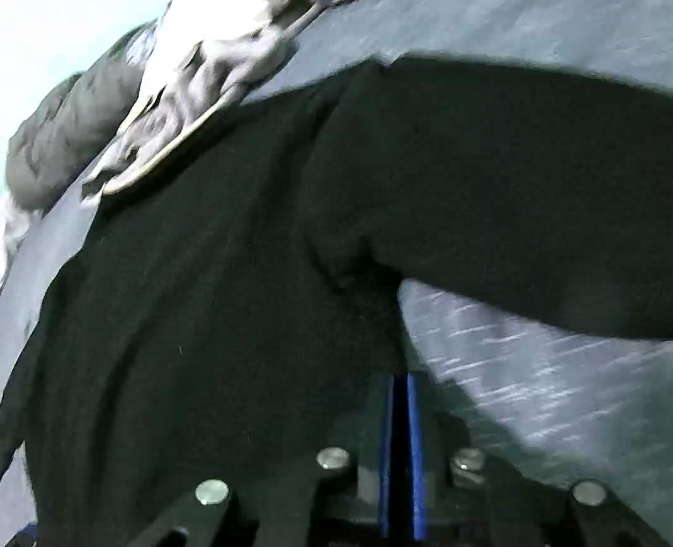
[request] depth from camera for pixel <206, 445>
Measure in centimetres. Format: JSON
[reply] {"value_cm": 15.8}
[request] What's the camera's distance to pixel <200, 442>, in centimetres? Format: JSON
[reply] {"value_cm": 16.1}
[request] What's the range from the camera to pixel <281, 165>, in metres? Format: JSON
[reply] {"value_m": 0.229}
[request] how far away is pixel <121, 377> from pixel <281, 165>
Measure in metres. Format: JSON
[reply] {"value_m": 0.171}
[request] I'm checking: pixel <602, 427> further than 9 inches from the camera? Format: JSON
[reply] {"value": false}
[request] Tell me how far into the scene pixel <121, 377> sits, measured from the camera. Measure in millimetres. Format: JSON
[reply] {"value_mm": 218}
